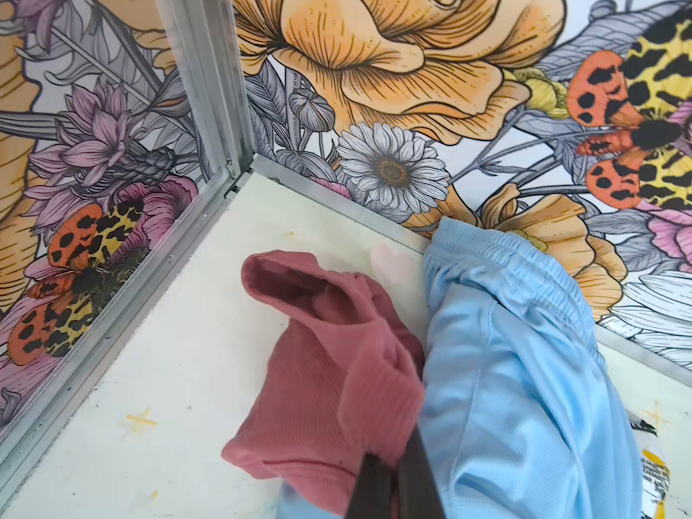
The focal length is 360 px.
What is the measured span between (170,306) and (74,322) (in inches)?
3.50

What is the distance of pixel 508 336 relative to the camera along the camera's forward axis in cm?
25.0

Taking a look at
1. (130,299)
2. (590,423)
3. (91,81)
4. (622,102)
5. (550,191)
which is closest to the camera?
(622,102)

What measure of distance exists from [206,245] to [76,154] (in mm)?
130

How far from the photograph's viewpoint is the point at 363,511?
2.70 inches

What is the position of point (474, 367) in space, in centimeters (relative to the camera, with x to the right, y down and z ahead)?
(9.2, 7.0, 24.6)

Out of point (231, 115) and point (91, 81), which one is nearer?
point (91, 81)

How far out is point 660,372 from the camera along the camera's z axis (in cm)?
39.3

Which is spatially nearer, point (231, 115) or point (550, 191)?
point (550, 191)

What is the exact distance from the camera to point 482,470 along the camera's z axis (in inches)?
7.89

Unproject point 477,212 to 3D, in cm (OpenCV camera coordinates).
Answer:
(14.3, -4.8, 37.1)

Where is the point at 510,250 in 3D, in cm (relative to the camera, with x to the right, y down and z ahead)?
(14.1, -0.8, 29.0)

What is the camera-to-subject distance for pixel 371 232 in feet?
1.375

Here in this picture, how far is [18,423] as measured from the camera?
0.362 metres

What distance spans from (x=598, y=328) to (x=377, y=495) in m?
0.466

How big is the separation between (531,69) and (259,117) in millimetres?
295

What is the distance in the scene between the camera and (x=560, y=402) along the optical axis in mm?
233

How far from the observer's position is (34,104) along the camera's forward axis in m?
0.252

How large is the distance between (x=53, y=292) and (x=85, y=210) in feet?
0.231

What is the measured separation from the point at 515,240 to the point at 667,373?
11.90 inches

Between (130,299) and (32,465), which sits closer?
(32,465)

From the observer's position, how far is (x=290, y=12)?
29.4 cm

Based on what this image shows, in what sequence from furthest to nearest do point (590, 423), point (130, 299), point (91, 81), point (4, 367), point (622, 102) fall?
1. point (130, 299)
2. point (4, 367)
3. point (91, 81)
4. point (590, 423)
5. point (622, 102)
